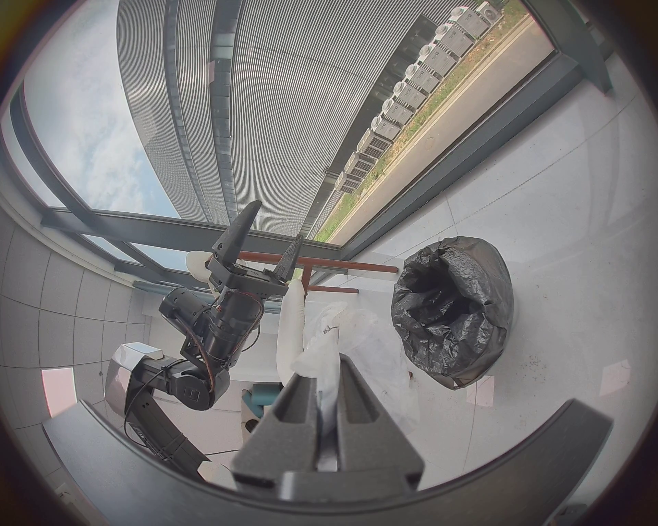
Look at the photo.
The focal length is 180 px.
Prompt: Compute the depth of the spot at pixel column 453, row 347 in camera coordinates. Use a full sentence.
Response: The spot at pixel column 453, row 347 appears at a camera distance of 22.9 centimeters.

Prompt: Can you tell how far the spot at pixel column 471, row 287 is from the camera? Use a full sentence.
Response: In this image, the depth of the spot at pixel column 471, row 287 is roughly 22.3 centimeters.

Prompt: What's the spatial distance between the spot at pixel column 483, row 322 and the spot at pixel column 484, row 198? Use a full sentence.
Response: The spot at pixel column 483, row 322 and the spot at pixel column 484, row 198 are 40.6 centimeters apart.

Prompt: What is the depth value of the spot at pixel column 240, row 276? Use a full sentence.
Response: The z-distance from the camera to the spot at pixel column 240, row 276 is 17.3 centimeters.

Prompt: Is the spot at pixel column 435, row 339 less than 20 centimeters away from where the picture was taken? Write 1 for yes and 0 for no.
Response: 0

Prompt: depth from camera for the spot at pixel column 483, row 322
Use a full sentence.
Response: The camera is separated from the spot at pixel column 483, row 322 by 19.3 centimeters.

